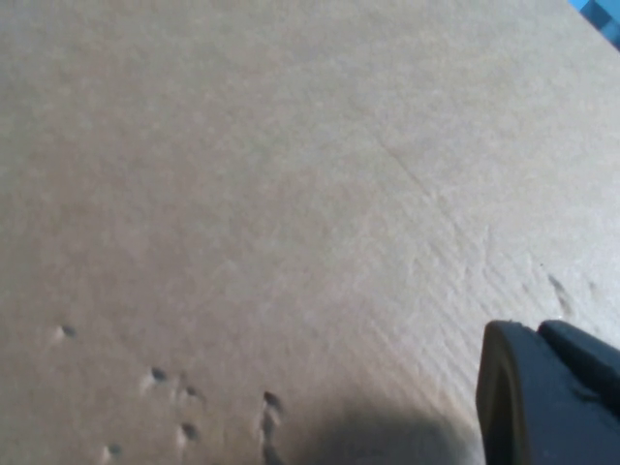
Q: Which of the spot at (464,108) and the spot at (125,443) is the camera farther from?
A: the spot at (464,108)
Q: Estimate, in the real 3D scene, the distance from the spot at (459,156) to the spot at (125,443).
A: 0.120 m
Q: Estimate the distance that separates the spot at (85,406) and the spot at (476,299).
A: 0.092 m
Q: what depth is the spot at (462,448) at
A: 0.121 m
